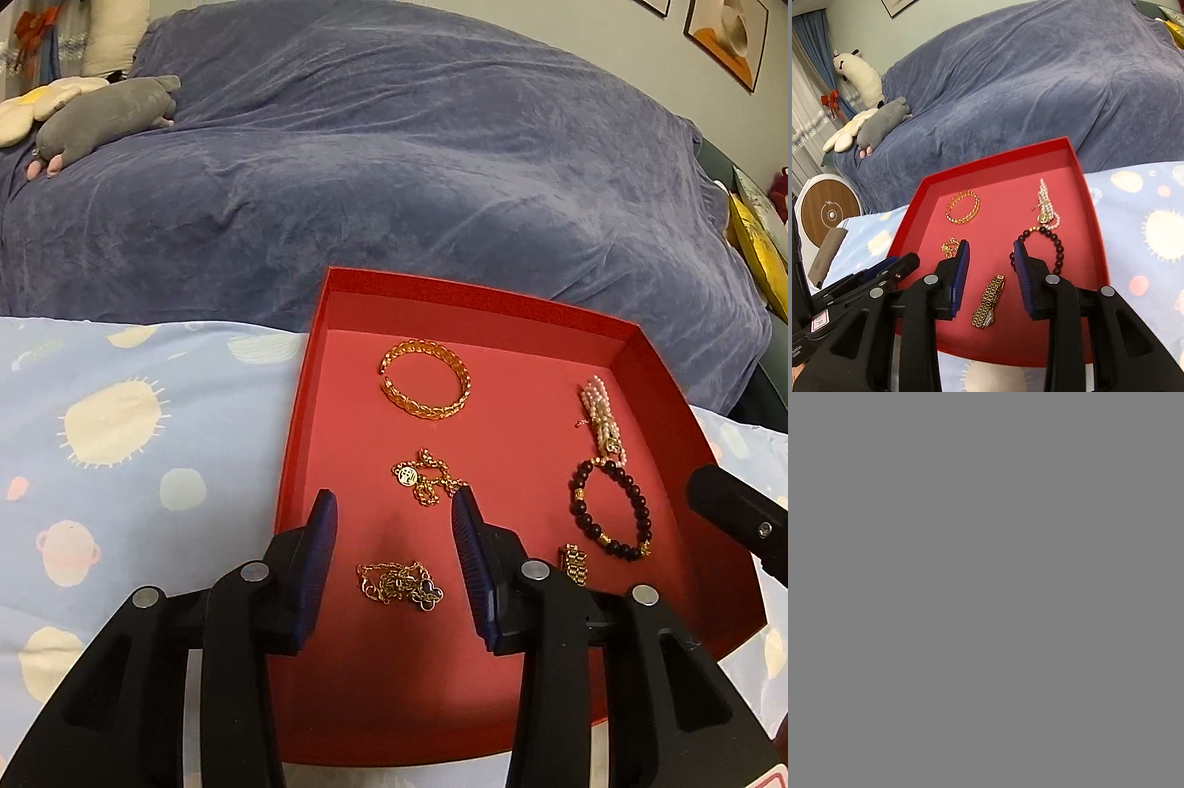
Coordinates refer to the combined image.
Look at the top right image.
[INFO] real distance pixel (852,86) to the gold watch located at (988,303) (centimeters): 215.9
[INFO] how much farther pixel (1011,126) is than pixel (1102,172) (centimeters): 38.6
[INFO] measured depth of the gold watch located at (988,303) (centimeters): 16.0
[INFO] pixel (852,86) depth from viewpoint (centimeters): 127.1
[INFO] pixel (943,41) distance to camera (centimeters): 91.9
